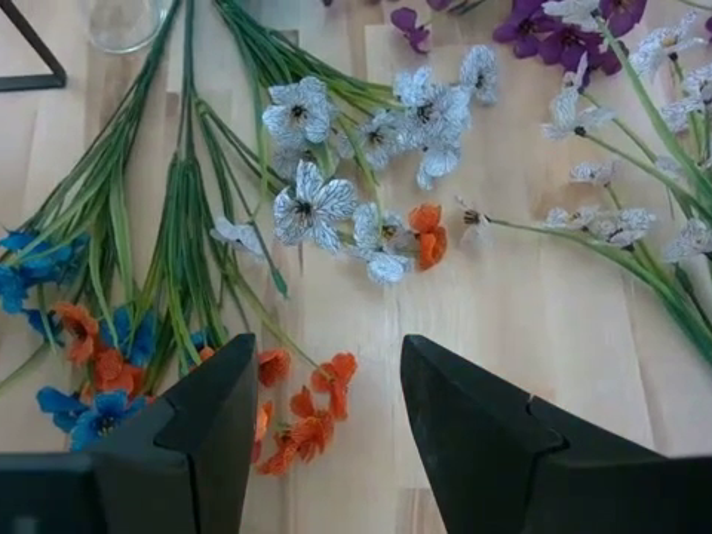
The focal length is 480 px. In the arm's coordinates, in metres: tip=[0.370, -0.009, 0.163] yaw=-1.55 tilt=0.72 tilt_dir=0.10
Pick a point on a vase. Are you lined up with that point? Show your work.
Vase: at (123, 21)
Spot straight below the gripper: (328, 411)
Offset right in the image ≈ -0.134 m
Offset up in the image ≈ 0.262 m
Image right, in the arm's axes = (cos(yaw), sin(yaw)) = (cos(-1.55), sin(-1.55)) = (0.021, -1.000)
Image up, in the arm's axes = (-sin(yaw), cos(yaw)) = (1.000, 0.021)
Move = offset right × image right + offset up × image up = -0.134 × (0.021, -1.000) + 0.262 × (1.000, 0.021) = (0.259, 0.140) m
Goal = tip + move = (0.370, -0.009) + (0.259, 0.140) = (0.629, 0.131) m
Distance to move = √(0.259² + 0.140²) = 0.294 m
Lined up (within 0.02 m)? 0.294 ≥ 0.02, so no
